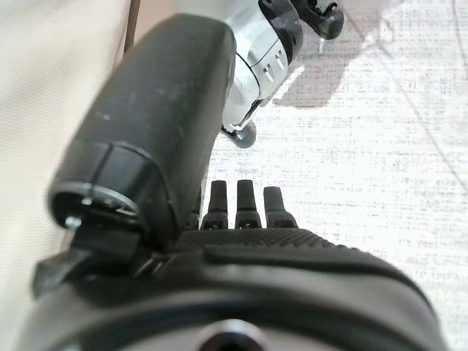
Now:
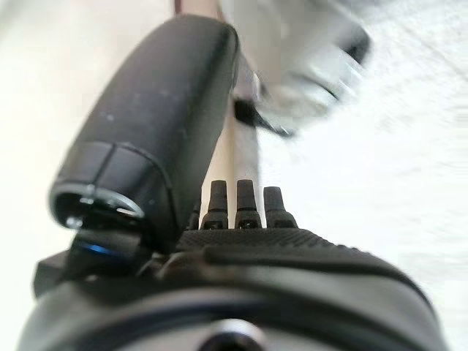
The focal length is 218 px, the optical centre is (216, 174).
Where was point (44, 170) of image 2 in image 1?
out of view
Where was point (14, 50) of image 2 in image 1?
out of view
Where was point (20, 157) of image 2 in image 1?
out of view
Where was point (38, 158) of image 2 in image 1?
out of view
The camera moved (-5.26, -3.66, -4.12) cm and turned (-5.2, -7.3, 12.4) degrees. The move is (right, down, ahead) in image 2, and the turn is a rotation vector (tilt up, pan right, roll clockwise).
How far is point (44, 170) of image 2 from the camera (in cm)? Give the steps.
Same point in image 1: out of view, so can't triangulate
Depth ~ 29.9 cm
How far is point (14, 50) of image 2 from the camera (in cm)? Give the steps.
Same point in image 1: out of view, so can't triangulate
Depth ~ 28.6 cm
